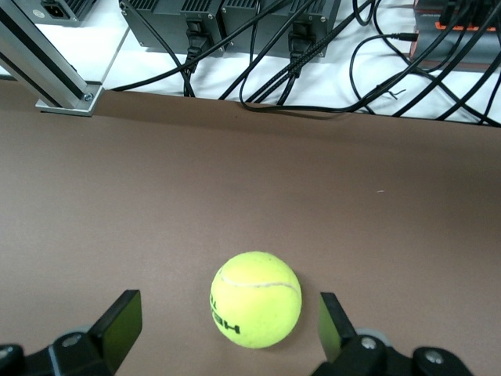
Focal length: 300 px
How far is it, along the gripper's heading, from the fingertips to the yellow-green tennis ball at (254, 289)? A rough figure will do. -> 3 centimeters.
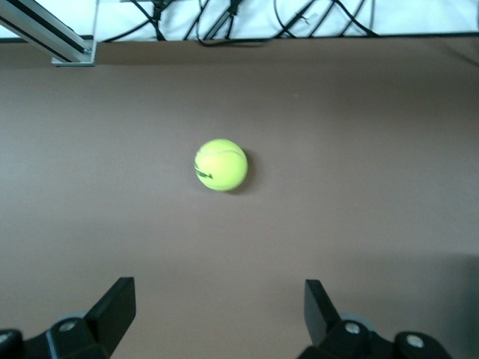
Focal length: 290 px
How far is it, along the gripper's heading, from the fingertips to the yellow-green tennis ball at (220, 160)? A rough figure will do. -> 20 centimeters.
